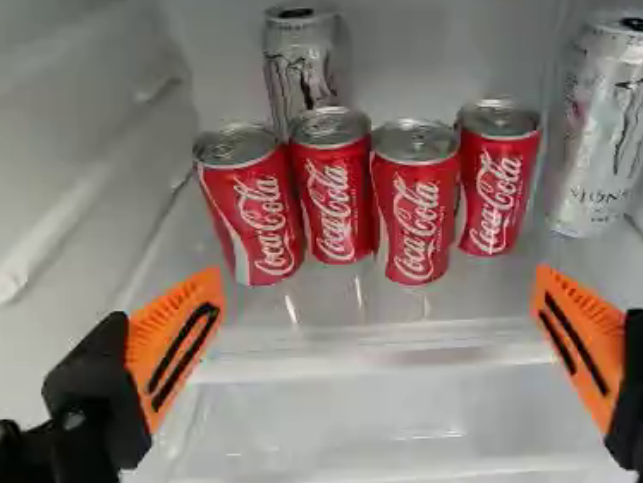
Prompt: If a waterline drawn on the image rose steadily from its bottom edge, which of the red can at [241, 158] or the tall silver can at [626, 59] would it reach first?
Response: The red can.

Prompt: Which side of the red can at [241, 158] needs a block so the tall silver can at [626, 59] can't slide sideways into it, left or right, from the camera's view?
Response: Right.

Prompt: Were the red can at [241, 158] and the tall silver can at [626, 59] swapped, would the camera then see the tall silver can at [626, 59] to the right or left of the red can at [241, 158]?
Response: Left.

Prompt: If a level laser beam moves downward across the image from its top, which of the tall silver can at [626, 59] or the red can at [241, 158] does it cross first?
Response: The tall silver can.

